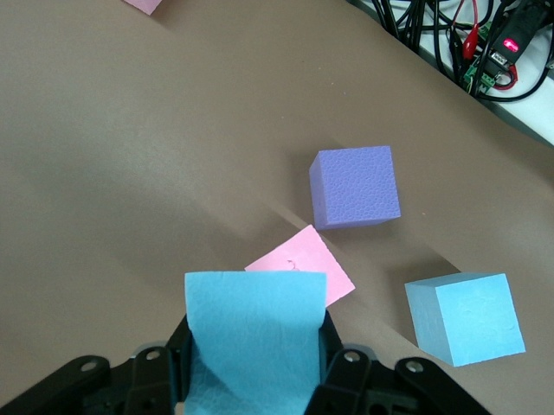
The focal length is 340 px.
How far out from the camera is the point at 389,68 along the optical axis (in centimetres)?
35.2

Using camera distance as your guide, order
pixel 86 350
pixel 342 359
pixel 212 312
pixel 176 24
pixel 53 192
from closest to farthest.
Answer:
pixel 342 359 < pixel 212 312 < pixel 86 350 < pixel 53 192 < pixel 176 24

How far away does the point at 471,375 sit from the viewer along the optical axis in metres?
0.308

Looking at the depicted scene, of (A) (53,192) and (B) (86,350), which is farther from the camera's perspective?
(A) (53,192)

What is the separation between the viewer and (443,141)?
34.2cm

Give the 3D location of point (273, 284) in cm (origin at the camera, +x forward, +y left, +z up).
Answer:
(13.4, 0.2, -2.9)

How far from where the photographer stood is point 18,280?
0.303m

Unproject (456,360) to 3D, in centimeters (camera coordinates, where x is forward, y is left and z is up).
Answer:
(25.3, -13.5, -11.4)

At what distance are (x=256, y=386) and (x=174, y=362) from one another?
34 millimetres

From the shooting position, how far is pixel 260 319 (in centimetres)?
13.3

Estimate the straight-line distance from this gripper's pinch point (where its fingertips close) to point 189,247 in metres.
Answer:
0.170

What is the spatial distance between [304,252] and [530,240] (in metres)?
0.240

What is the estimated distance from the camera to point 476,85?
35.2 cm

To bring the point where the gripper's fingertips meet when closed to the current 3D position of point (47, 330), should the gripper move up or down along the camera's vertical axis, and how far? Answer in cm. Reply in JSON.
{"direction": "down", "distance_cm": 4.5}

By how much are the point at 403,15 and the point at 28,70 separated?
399mm

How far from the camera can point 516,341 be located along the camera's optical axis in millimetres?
257

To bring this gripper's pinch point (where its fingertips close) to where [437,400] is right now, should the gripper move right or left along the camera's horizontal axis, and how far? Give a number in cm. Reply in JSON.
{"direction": "right", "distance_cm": 5.4}

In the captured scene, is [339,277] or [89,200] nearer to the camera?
[339,277]

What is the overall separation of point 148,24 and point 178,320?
302 mm

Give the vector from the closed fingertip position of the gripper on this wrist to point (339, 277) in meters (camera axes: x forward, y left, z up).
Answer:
(0.093, -0.056, 0.011)

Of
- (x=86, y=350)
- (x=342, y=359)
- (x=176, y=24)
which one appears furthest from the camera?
(x=176, y=24)

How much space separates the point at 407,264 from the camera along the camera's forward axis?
1.054 feet

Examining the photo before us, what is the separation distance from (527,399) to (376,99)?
318mm

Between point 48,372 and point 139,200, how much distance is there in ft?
0.556

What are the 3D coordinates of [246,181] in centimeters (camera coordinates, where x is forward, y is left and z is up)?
(32.7, 3.2, 2.9)

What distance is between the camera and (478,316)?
0.849ft

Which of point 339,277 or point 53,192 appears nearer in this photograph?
point 339,277
